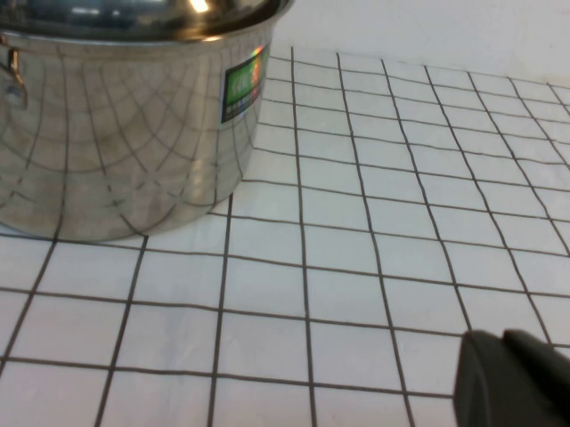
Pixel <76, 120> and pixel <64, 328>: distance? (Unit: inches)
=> about 4.1in
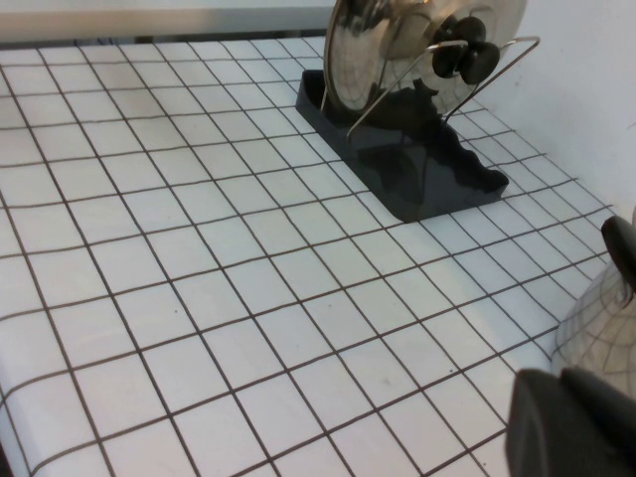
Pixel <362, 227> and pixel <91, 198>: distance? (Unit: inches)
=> about 8.7in
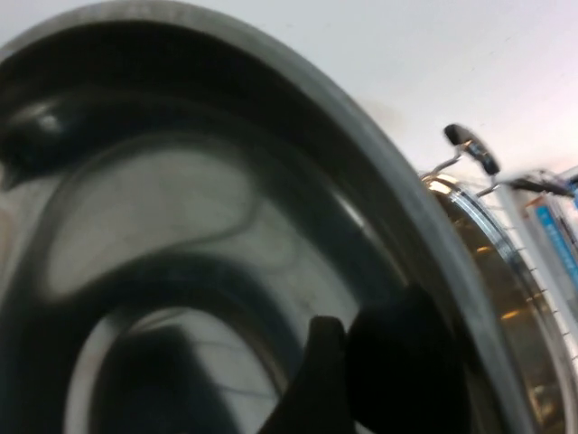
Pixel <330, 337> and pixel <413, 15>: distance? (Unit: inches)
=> about 14.3in
